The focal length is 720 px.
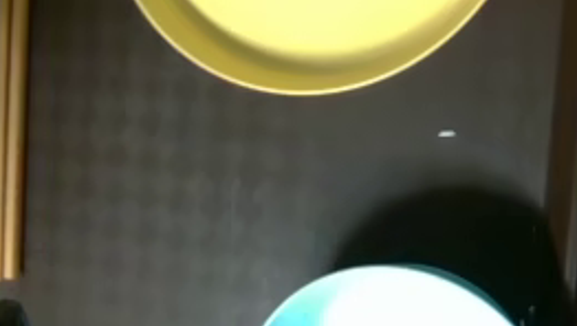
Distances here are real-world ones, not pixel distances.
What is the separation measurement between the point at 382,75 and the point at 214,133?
0.288ft

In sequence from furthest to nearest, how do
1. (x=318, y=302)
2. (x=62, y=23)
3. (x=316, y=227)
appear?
(x=62, y=23) > (x=316, y=227) > (x=318, y=302)

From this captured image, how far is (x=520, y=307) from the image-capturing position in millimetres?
287

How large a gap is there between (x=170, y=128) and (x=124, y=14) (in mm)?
59

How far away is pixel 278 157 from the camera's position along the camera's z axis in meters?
0.319

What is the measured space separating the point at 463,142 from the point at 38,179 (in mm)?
212

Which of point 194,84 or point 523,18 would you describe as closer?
point 523,18

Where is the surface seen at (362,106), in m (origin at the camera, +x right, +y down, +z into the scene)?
(0.032, -0.024, 0.302)

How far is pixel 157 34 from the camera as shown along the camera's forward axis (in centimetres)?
33.4

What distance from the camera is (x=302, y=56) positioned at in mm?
306

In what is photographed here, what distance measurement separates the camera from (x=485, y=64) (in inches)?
11.02

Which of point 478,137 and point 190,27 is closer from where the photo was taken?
point 478,137

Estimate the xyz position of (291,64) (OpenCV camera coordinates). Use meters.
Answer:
(0.002, -0.043, 0.308)

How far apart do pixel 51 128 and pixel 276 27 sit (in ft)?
0.425

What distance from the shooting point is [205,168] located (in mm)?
333

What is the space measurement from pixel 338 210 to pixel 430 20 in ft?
0.295

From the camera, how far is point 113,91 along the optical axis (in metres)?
0.345

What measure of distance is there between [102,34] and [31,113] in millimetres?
57

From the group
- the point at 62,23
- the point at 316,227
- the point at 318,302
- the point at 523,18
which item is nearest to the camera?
the point at 523,18

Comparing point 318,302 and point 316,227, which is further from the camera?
point 316,227

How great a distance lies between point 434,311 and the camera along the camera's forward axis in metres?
0.290

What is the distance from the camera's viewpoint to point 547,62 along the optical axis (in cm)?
27.1

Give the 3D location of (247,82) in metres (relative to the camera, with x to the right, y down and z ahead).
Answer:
(-0.017, -0.035, 0.304)
